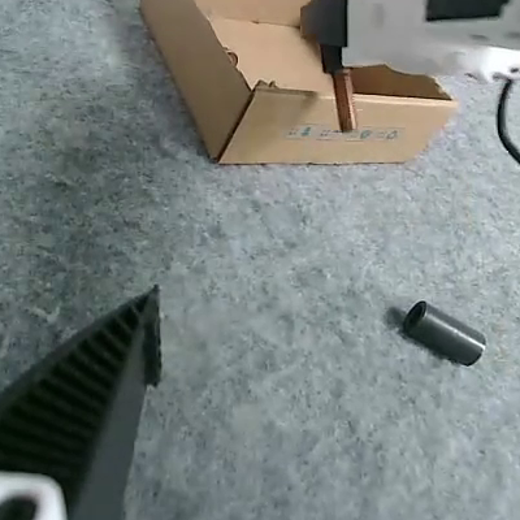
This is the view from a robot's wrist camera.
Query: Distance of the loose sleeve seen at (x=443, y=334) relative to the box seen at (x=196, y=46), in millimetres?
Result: ~198 mm
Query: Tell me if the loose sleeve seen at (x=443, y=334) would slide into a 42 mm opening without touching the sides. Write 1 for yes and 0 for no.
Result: 1
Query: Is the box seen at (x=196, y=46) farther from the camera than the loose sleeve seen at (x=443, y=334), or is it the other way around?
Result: the box
